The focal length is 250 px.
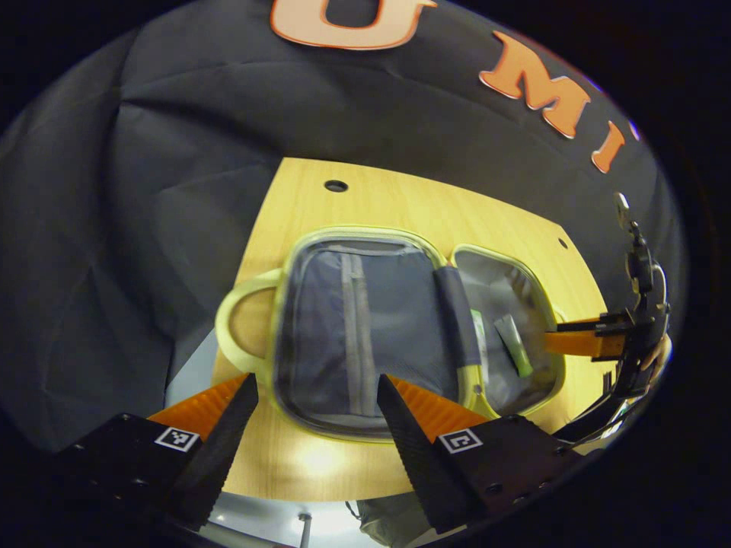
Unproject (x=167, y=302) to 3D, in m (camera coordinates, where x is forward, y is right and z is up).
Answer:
(0.687, -0.737, -0.122)

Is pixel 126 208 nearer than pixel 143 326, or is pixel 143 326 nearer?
pixel 126 208

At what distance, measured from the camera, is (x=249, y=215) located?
65.7 centimetres

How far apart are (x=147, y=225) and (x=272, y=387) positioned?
2.146 ft

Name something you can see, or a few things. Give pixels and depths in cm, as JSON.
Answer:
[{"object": "pale loop handle", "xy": [239, 320], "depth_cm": 27.6}]

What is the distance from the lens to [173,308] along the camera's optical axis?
2.384 ft

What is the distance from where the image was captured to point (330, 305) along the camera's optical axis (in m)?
0.307

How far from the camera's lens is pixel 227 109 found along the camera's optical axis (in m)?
0.372

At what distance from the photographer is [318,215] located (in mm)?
482

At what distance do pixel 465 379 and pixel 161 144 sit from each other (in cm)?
79.7

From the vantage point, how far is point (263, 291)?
31.3 cm

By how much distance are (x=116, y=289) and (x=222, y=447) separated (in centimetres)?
75.4

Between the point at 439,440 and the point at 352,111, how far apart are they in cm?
62.4

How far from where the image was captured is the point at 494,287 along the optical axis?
456mm

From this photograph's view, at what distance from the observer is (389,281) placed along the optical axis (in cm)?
35.4

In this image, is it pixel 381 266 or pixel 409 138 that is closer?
pixel 381 266

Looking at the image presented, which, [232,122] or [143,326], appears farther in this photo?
[143,326]

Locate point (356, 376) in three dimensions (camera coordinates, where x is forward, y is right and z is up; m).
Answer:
(0.250, -0.006, -0.129)
